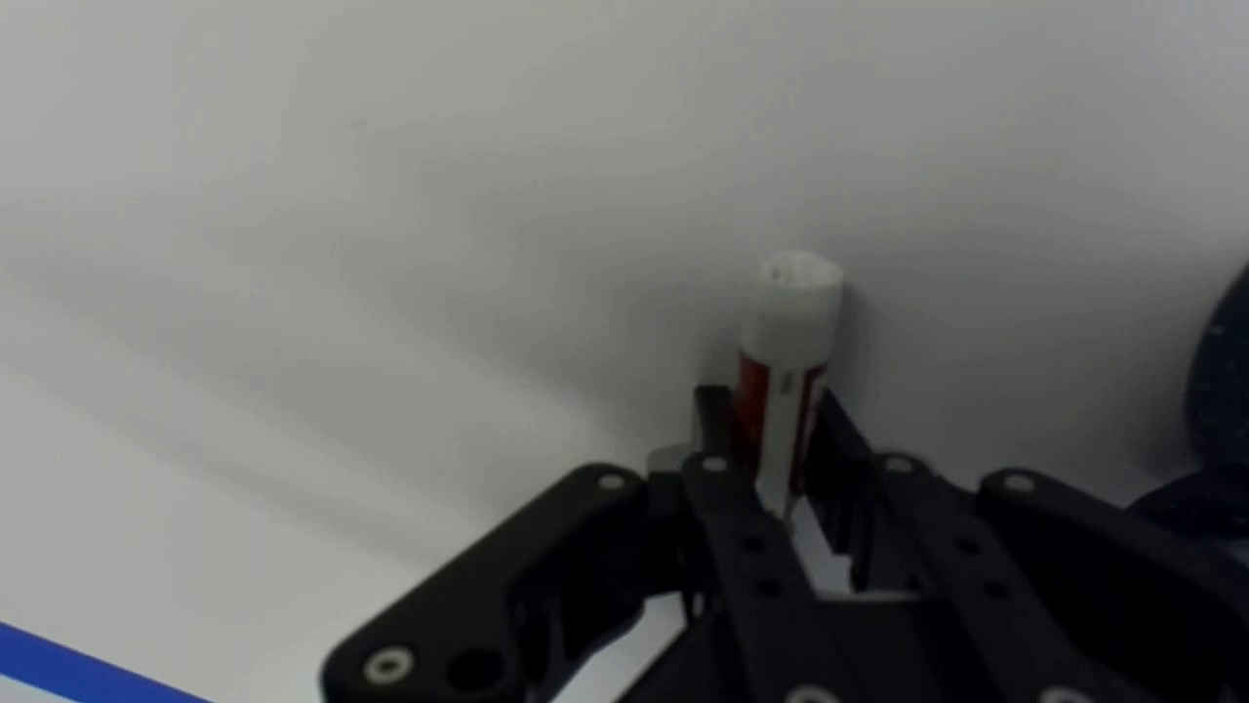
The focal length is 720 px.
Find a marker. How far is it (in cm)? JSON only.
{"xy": [800, 279], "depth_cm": 13.6}
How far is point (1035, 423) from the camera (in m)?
0.164
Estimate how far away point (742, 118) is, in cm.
13.8
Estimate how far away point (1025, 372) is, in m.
0.159
